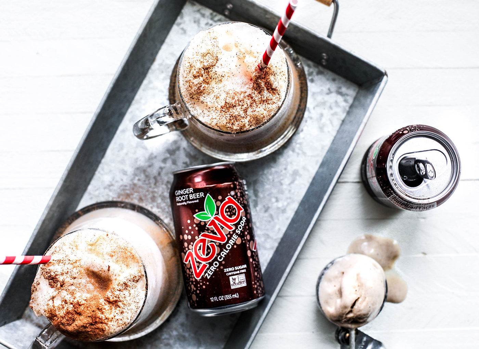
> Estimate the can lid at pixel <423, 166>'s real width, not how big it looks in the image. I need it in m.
0.054
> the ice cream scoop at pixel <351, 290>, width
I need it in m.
0.058
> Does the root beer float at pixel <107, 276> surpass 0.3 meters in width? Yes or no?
no
